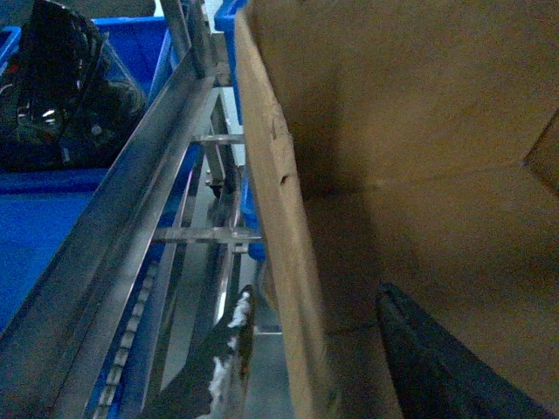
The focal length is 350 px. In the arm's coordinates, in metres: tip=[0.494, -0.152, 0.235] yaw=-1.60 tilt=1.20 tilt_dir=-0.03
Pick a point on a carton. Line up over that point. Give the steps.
Carton: at (419, 175)
Going straight down, the gripper lands at: (318, 296)
Error right in the picture ≈ 0.131 m
Error up in the picture ≈ 0.225 m
Picture right, in the arm's axes = (cos(yaw), sin(yaw)) = (cos(-1.60), sin(-1.60)) = (-0.029, -1.000)
Picture up, in the arm's axes = (-sin(yaw), cos(yaw)) = (1.000, -0.029)
Move = error right * picture right + error up * picture up = 0.131 * (-0.029, -1.000) + 0.225 * (1.000, -0.029) = (0.221, -0.138) m
New position = tip + move = (0.494, -0.152) + (0.221, -0.138) = (0.715, -0.290) m
Distance to move = sqrt(0.221^2 + (-0.138)^2) = 0.261 m
Lined up to begin with (within 0.02 m)? 0.261 >= 0.02, so no
